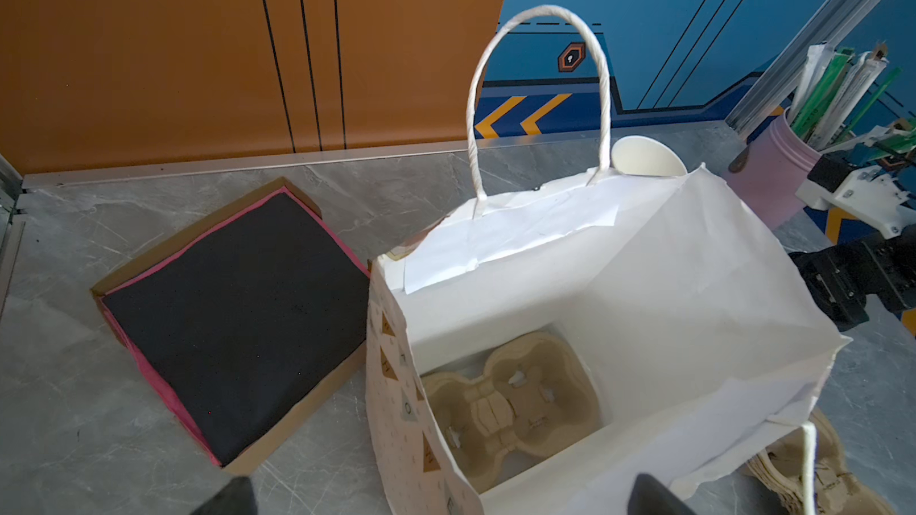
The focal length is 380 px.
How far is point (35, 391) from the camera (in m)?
0.344
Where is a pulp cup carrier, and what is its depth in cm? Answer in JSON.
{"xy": [508, 406], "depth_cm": 36.3}
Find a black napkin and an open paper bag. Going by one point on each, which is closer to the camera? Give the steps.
Black napkin: at (243, 323), depth ≈ 36.3 cm
Open paper bag: at (681, 299), depth ≈ 26.9 cm
Comparison: 26.9 < 36.3
Closer to the camera: open paper bag
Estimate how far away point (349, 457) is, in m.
0.361
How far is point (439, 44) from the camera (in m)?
0.491
